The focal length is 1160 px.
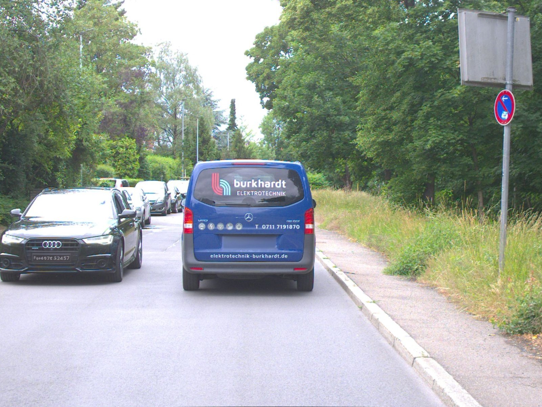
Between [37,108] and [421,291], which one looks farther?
[37,108]

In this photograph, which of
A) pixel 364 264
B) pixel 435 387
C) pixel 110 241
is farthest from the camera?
pixel 364 264

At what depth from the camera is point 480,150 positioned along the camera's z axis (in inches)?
1495

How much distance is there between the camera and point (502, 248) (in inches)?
618

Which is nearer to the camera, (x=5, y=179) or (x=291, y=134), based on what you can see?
(x=5, y=179)

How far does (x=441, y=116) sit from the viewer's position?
1412 inches

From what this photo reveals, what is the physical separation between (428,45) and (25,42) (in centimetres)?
1477

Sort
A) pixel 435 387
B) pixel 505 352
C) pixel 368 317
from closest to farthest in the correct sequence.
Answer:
pixel 435 387, pixel 505 352, pixel 368 317

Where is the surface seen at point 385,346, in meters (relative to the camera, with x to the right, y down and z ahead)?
(1.11, 1.36, 11.18)

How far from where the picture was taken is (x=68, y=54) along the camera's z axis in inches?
1304

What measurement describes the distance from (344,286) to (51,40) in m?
19.0

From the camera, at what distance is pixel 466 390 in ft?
27.4

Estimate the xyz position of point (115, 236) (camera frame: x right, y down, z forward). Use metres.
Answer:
(-2.38, 0.51, 17.72)

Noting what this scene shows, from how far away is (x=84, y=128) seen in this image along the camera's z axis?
39126mm

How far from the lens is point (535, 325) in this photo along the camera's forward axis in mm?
11034

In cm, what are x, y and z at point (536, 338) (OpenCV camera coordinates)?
(251, 127, 1099)

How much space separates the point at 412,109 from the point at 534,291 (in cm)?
2603

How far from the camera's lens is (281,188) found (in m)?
15.3

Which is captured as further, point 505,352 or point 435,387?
point 505,352

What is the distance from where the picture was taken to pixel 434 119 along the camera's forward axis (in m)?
35.9

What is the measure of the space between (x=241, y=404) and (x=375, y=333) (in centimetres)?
417

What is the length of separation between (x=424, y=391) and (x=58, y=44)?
2606 centimetres

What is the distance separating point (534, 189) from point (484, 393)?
37629mm
